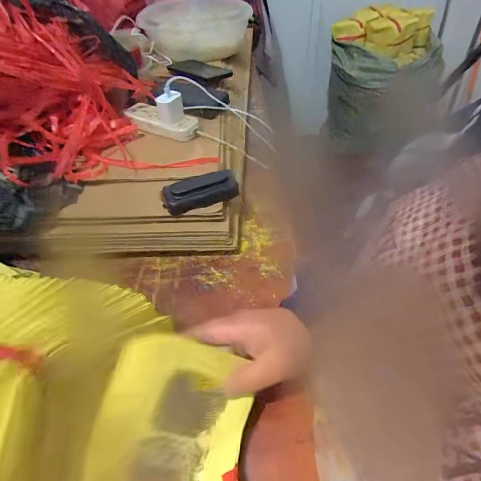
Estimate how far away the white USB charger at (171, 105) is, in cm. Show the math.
Edge pixels: (170, 90), (170, 124)
Real size ~ 5.8 cm
Apparent size = 124 - 90 = 34 px
Focal length ~ 340 px
Distance from the camera = focal length * real size / apparent size = 340 * 5.8 / 34 = 58.0 cm
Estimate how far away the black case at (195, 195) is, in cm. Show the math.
Edge pixels: (162, 203), (236, 180)
Real size ~ 10.9 cm
Apparent size = sqrt((236 - 162)**2 + (203 - 180)**2) = 77 px
Distance from the camera = focal length * real size / apparent size = 340 * 10.9 / 77 = 48.1 cm
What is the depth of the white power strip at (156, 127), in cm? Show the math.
Edge pixels: (125, 112), (196, 131)
Real size ~ 13.0 cm
Apparent size = sqrt((196 - 125)**2 + (131 - 112)**2) = 73 px
Distance from the camera = focal length * real size / apparent size = 340 * 13.0 / 73 = 60.5 cm
